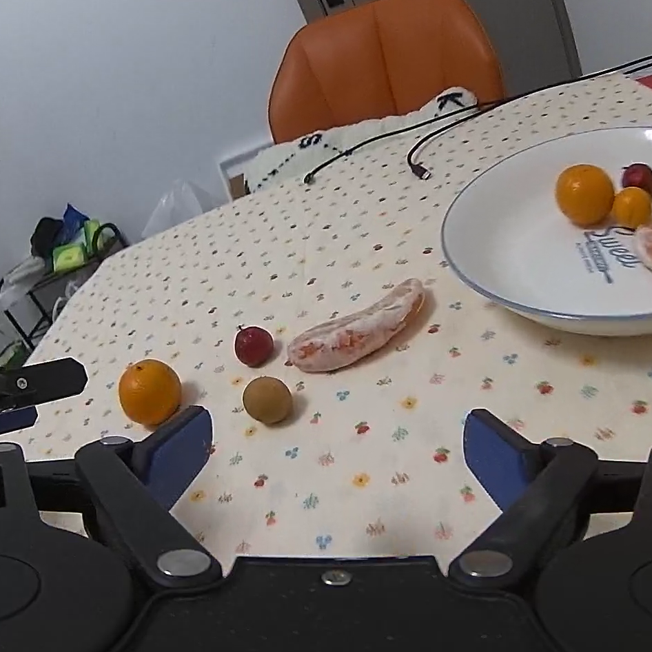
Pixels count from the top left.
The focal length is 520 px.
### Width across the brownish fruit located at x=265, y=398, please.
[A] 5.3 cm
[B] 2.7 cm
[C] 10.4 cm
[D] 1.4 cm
[B]

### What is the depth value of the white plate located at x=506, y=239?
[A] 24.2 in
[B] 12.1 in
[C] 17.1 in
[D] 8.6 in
[B]

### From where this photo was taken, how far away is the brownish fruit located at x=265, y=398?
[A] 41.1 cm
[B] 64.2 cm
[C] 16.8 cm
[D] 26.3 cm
[D]

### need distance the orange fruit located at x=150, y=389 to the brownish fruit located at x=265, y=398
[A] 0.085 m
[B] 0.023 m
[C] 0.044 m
[A]

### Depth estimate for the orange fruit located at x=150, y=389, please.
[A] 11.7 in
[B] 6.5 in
[A]

